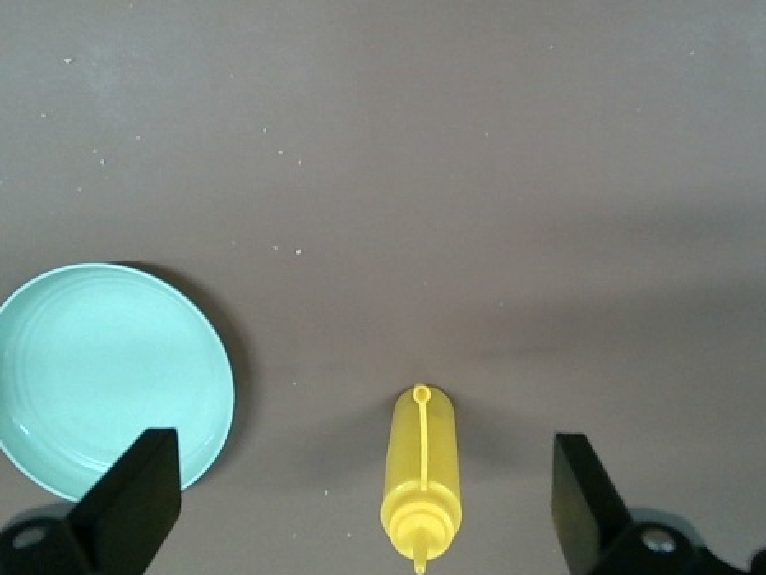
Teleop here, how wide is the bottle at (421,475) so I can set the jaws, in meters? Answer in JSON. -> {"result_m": 0.048}
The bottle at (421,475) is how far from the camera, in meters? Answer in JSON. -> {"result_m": 0.384}
